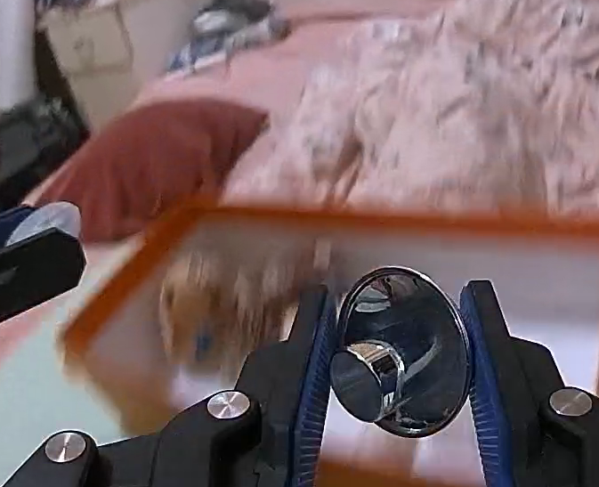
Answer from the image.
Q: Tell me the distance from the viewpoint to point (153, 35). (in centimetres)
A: 153.3cm.
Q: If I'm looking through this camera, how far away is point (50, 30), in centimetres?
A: 159.9cm.
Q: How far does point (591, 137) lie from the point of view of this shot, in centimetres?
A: 65.7cm.
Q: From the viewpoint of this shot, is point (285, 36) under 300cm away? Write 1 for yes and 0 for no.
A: 1
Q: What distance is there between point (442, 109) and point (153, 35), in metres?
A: 1.200m.
